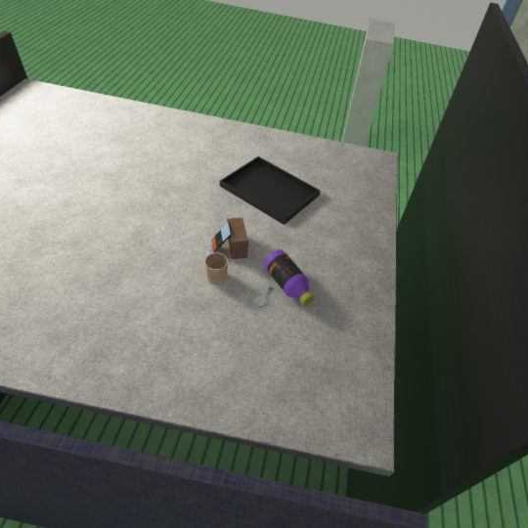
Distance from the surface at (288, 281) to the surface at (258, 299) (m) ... 0.081 m
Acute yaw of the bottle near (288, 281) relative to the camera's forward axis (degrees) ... 36°
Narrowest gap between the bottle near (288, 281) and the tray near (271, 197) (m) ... 0.132 m
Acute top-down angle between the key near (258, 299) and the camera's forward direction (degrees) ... 30°
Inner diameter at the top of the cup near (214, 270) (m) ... 0.046 m
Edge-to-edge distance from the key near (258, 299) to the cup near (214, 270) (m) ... 0.080 m
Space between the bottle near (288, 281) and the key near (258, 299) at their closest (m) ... 0.015 m
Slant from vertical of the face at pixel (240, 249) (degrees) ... 0°
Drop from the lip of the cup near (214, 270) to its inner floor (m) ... 0.051 m
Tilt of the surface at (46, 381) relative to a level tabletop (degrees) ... 0°
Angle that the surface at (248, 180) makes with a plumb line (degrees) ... 90°
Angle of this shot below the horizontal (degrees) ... 49°
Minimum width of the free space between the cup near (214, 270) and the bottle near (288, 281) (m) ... 0.081 m
